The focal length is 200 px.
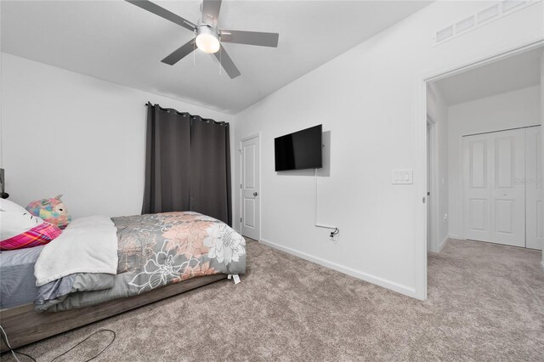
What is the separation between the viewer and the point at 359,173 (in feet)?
7.13

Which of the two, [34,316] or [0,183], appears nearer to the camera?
[34,316]

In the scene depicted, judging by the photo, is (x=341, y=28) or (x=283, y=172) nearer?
(x=341, y=28)

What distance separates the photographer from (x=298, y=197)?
284 centimetres

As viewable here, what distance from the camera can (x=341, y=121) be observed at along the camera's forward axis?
2324 mm

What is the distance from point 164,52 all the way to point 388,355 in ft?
11.1

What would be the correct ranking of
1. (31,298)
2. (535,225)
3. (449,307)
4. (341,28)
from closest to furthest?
(31,298) < (449,307) < (341,28) < (535,225)

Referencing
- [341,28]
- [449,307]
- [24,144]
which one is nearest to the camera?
[449,307]

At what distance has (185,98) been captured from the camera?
3447 mm

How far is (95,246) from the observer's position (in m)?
1.44

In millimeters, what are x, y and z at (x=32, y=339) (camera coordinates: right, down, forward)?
(-1548, 1026, 1270)

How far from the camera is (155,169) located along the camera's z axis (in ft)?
10.2

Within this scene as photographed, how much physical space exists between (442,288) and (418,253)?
1.87 feet

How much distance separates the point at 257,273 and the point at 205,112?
3.08 metres

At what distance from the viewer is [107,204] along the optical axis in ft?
9.41

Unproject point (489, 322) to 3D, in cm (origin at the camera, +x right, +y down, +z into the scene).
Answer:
(160, 104, 145)

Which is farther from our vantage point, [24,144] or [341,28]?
[24,144]

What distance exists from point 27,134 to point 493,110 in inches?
269

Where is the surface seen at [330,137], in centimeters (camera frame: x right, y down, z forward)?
(72, -54, 243)

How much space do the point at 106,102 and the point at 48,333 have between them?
283cm

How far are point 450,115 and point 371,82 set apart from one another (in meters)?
2.95

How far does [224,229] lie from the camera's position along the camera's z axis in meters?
2.10

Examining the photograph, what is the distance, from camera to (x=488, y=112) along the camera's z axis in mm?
3398
